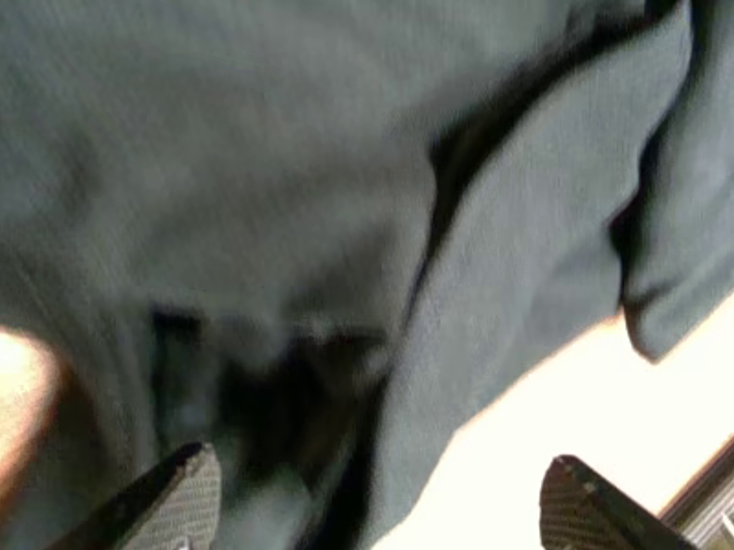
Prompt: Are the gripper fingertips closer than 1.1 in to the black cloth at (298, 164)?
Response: nope

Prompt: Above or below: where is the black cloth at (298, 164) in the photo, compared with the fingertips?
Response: above

